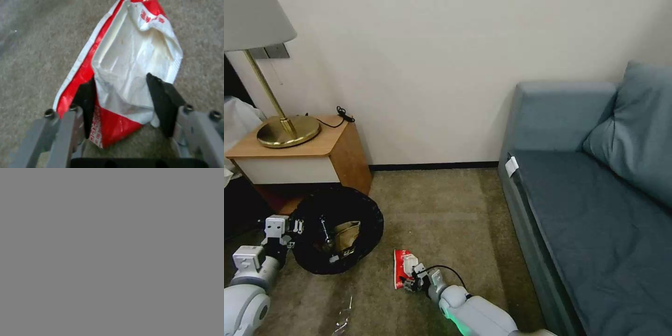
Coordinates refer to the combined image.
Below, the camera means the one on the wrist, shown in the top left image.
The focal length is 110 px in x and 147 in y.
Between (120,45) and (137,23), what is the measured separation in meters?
0.029

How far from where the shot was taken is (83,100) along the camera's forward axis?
9.3 cm

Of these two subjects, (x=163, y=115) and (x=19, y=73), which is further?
(x=19, y=73)

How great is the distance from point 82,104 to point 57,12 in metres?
0.122

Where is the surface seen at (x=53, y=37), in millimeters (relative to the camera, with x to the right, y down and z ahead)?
(-77, -46, 146)

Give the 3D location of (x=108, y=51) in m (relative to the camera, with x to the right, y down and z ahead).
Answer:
(-0.005, -0.028, 0.129)

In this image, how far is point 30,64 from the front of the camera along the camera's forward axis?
5.50 inches

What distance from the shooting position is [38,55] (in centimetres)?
14.1

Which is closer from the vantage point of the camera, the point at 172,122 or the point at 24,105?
the point at 172,122

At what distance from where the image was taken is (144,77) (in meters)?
0.128

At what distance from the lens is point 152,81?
4.59 inches

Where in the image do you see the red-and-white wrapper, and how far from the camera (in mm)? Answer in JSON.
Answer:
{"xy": [130, 67], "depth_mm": 132}

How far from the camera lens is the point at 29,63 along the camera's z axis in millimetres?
141

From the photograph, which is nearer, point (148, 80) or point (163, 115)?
point (163, 115)

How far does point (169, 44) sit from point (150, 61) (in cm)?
2.5

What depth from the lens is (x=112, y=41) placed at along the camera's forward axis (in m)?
0.131

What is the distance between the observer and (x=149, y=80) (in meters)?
0.121

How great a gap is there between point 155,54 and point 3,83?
18.8 centimetres
